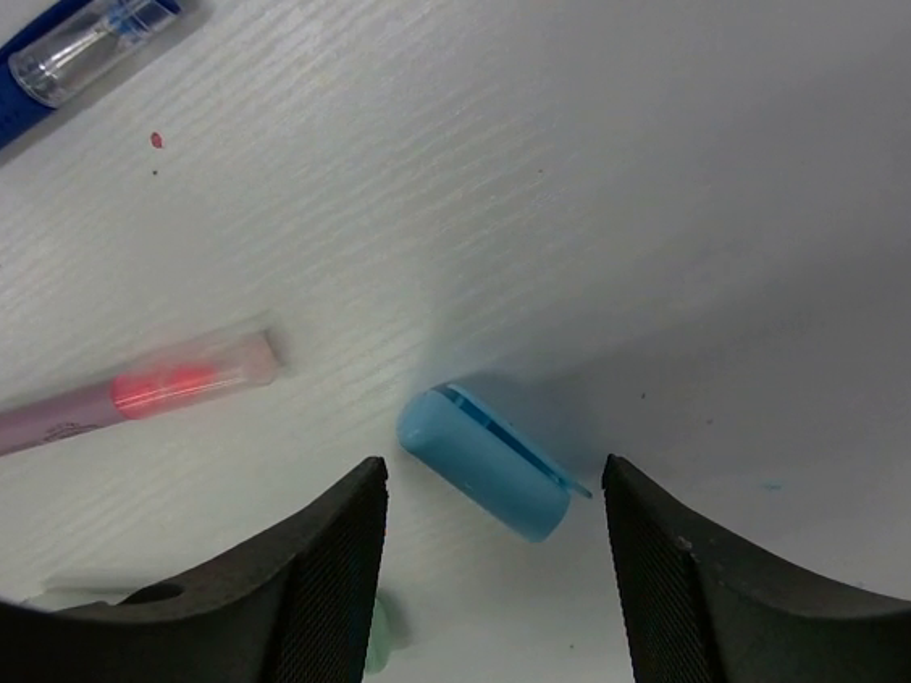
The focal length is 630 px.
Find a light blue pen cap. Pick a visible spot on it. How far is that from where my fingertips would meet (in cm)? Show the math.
Where the fingertips would meet: pixel (492, 477), depth ≈ 14.9 cm
Light blue pen cap: pixel (448, 428), depth ≈ 13.8 cm
Ahead = object depth - fingertip depth = 13.8 - 14.9 = -1.1 cm
Right of the fingertips ≈ -1.0 cm
Down from the fingertips ≈ -1.2 cm
Distance = sqrt(ahead^2 + right^2 + down^2) = sqrt((-1.1)^2 + (-1.0)^2 + (-1.2)^2) = 1.9 cm
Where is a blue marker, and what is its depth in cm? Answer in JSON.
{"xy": [78, 39], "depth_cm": 11.9}
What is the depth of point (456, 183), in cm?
12.8
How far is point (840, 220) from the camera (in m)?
0.12
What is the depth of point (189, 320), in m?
0.15
